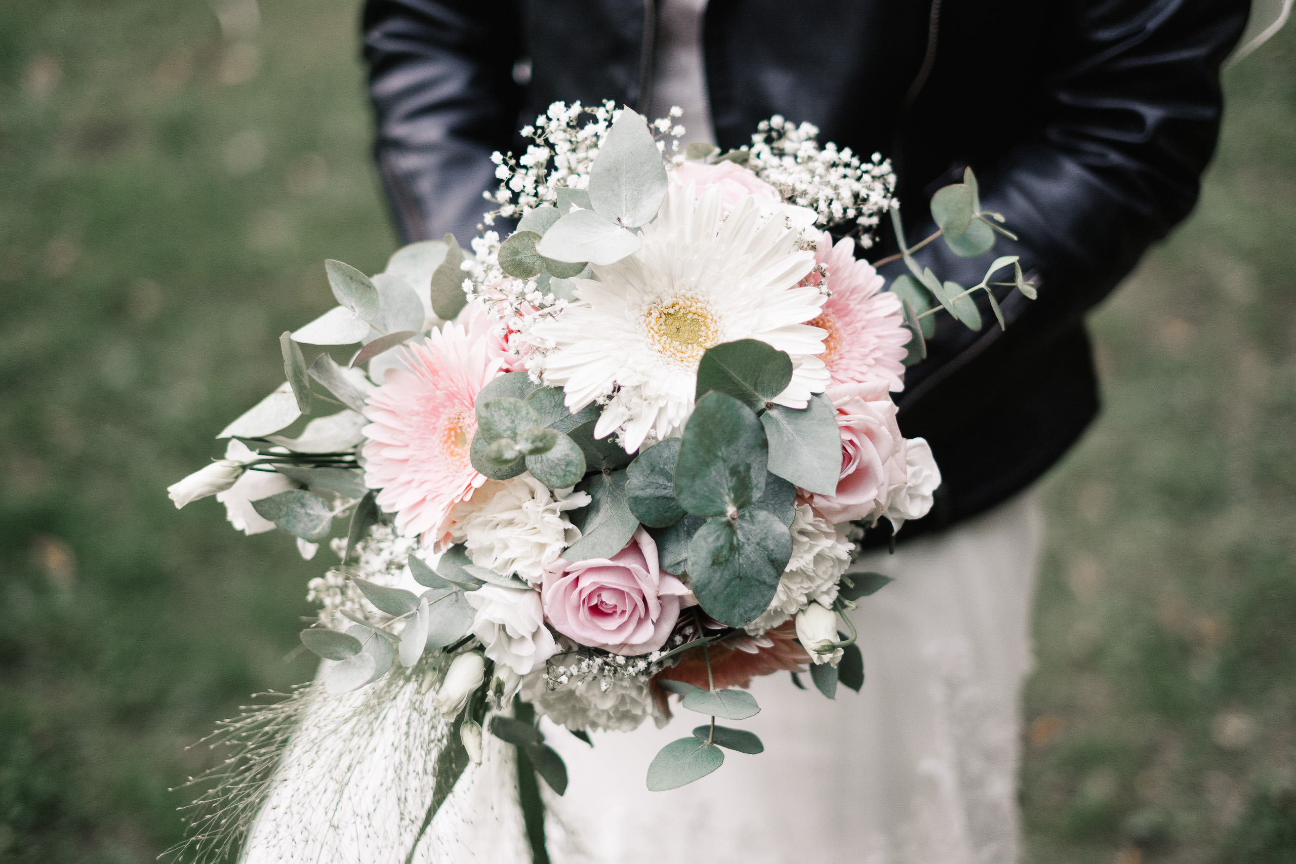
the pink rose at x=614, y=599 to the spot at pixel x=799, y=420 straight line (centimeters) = 9.4
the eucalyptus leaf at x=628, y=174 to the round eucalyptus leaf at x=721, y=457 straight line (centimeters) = 11.0
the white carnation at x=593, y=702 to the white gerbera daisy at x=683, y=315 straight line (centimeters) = 16.2
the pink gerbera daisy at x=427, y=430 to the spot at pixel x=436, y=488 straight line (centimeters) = 2.6
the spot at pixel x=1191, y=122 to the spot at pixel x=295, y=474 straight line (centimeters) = 47.0
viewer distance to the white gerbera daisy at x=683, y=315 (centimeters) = 43.7
